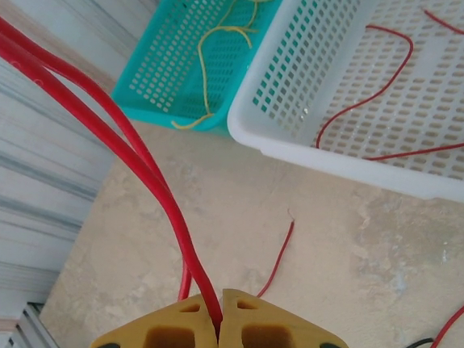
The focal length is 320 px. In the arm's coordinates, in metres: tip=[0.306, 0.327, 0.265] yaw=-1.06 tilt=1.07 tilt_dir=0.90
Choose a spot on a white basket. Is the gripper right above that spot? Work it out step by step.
White basket: pixel (318, 64)
Going straight down, the gripper lands at: (384, 339)
Offset right in the picture ≈ 0.000 m
Offset up in the picture ≈ 0.296 m
Picture right, in the arm's axes = (cos(yaw), sin(yaw)) = (cos(-1.06), sin(-1.06)) = (0.489, -0.872)
Picture up, in the arm's axes = (-sin(yaw), cos(yaw)) = (0.872, 0.489)
Move = offset right * picture right + offset up * picture up = 0.000 * (0.489, -0.872) + 0.296 * (0.872, 0.489) = (0.258, 0.145) m
Goal = tip + move = (0.306, 0.327) + (0.258, 0.145) = (0.564, 0.472) m
Distance to move = sqrt(0.258^2 + 0.145^2) = 0.296 m
Lined up (within 0.02 m)? 0.296 >= 0.02, so no
